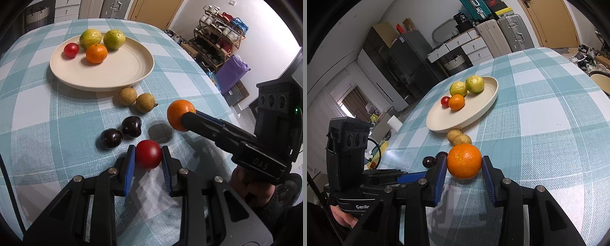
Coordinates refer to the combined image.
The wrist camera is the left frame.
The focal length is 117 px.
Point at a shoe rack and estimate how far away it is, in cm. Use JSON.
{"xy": [219, 47], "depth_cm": 107.8}
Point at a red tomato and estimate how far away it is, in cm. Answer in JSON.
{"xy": [148, 156], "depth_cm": 11.0}
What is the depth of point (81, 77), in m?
0.157
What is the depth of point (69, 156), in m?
0.104
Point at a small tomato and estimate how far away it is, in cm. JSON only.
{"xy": [71, 50], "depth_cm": 15.0}
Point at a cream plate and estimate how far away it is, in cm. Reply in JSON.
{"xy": [132, 71], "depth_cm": 20.1}
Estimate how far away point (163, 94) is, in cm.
20.6
